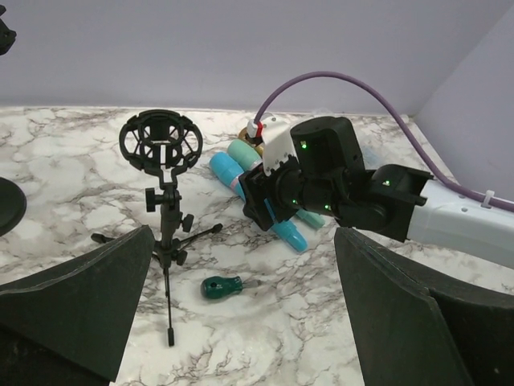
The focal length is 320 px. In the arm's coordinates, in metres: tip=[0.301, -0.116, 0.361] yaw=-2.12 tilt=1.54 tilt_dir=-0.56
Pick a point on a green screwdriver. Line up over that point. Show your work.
Green screwdriver: pixel (217, 287)
Going straight down, the gripper lands at: (182, 367)
Error right in the image ≈ 0.031 m
Error up in the image ≈ 0.100 m
Image right, in the arm's axes = (cos(yaw), sin(yaw)) = (cos(-2.12), sin(-2.12)) = (-0.522, -0.853)
Image up, in the arm's axes = (-sin(yaw), cos(yaw)) = (0.853, -0.522)
Move = error right × image right + error up × image up = 0.031 × (-0.522, -0.853) + 0.100 × (0.853, -0.522) = (0.069, -0.079) m
Target = tip + move = (0.301, -0.116) + (0.069, -0.079) = (0.370, -0.195) m
Distance to move = √(0.069² + (-0.079)²) = 0.105 m
Lined up to begin with (within 0.02 m)? 0.105 ≥ 0.02, so no
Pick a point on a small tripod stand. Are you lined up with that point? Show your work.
Small tripod stand: pixel (161, 121)
Going straight down, the gripper lands at: (182, 367)
Error right in the image ≈ -0.076 m
Error up in the image ≈ 0.226 m
Image right, in the arm's axes = (cos(yaw), sin(yaw)) = (cos(-2.12), sin(-2.12)) = (-0.522, -0.853)
Image up, in the arm's axes = (-sin(yaw), cos(yaw)) = (0.853, -0.522)
Move = error right × image right + error up × image up = -0.076 × (-0.522, -0.853) + 0.226 × (0.853, -0.522) = (0.232, -0.053) m
Target = tip + move = (0.301, -0.116) + (0.232, -0.053) = (0.533, -0.169) m
Distance to move = √(0.232² + (-0.053)²) = 0.238 m
Lined up (within 0.02 m)? 0.238 ≥ 0.02, so no
